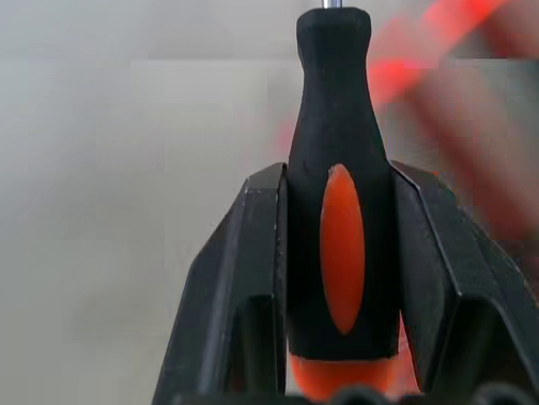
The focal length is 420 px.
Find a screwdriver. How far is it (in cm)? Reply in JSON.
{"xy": [327, 218], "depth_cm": 7.7}
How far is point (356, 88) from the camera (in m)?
0.086
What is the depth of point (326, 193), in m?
0.078
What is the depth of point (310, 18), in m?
0.089
